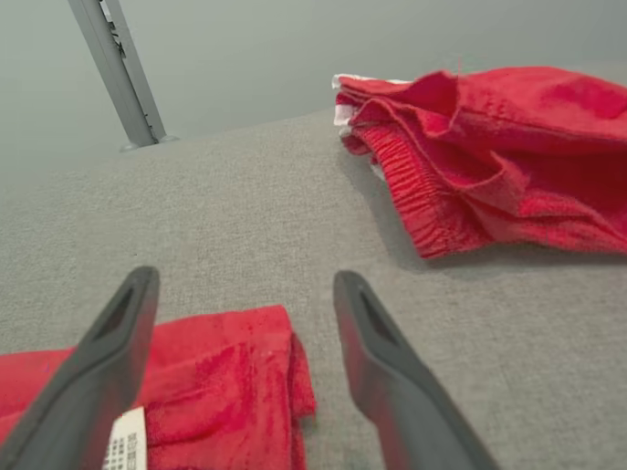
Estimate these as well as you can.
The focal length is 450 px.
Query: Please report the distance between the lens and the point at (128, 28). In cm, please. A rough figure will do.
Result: Its depth is about 61 centimeters.
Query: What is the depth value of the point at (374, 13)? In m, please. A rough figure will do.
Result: Close to 0.62 meters.
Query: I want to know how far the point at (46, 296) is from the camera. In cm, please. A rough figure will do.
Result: 23 centimeters from the camera.
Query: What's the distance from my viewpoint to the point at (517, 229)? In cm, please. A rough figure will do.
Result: Roughly 19 centimeters.
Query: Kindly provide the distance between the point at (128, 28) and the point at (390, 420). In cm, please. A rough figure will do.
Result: Roughly 68 centimeters in a straight line.
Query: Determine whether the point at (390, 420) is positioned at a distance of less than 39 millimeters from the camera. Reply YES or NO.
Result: NO
